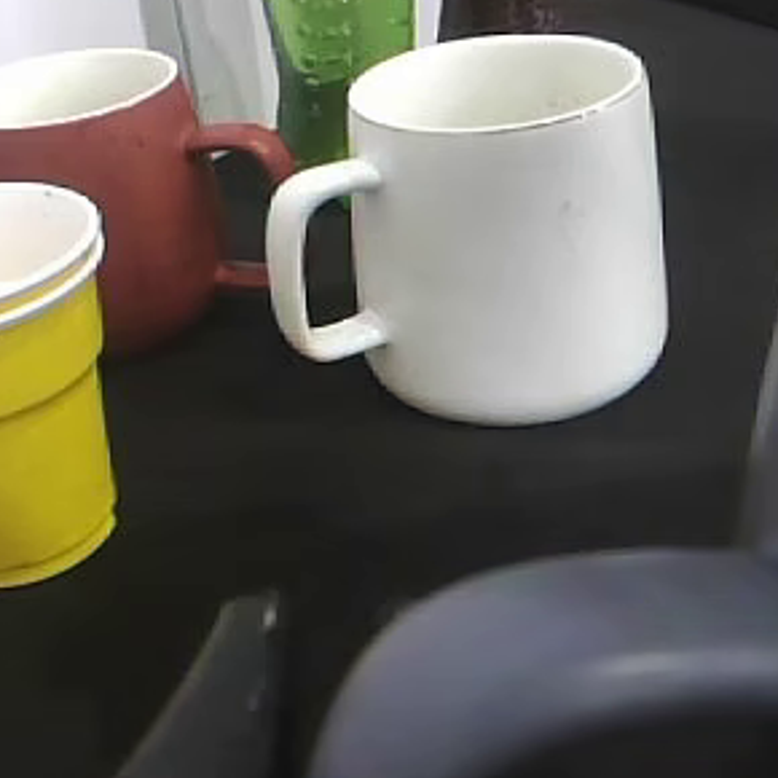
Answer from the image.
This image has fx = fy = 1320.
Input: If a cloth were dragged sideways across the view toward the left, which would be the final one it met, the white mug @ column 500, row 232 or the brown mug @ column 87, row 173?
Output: the brown mug
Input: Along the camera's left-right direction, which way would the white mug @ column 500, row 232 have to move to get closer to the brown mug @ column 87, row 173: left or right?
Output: left
